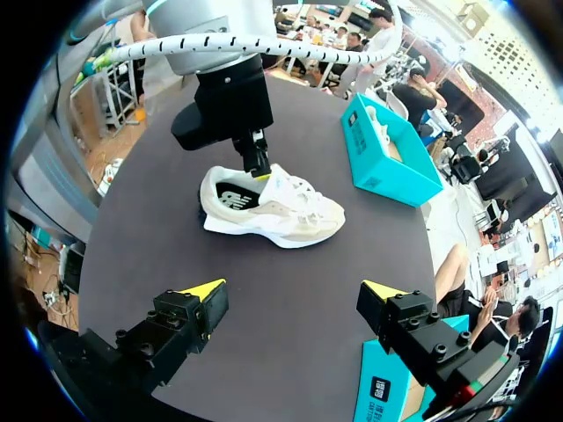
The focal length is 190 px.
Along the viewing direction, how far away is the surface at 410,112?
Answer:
53.3 inches
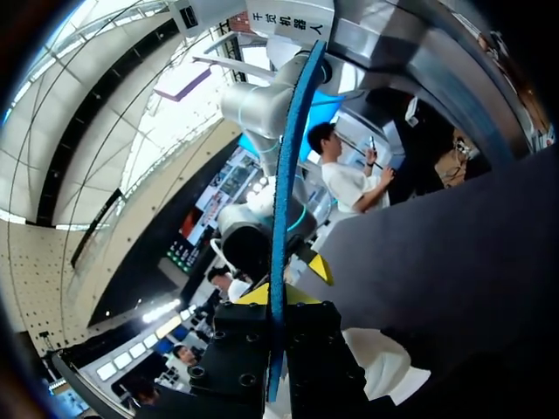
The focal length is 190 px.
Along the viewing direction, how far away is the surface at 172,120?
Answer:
153.2 inches
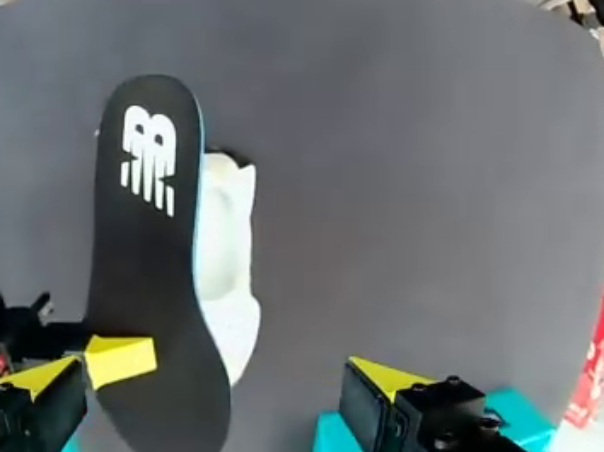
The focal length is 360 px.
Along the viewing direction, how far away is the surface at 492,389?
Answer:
20.4 inches
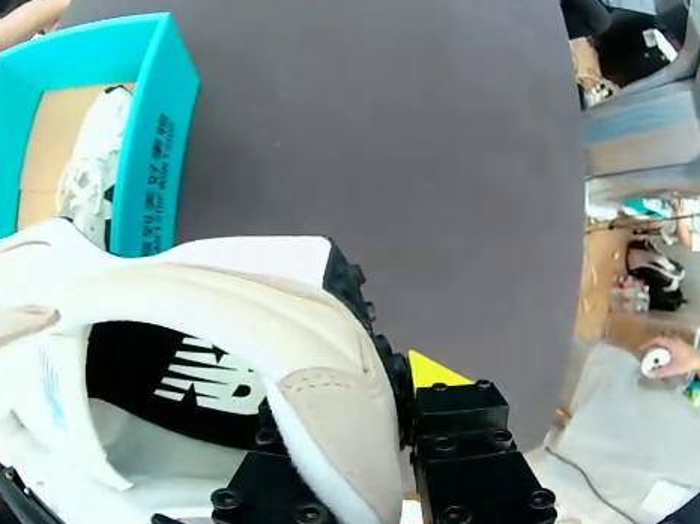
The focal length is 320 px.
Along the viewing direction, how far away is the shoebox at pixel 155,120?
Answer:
8.9 inches
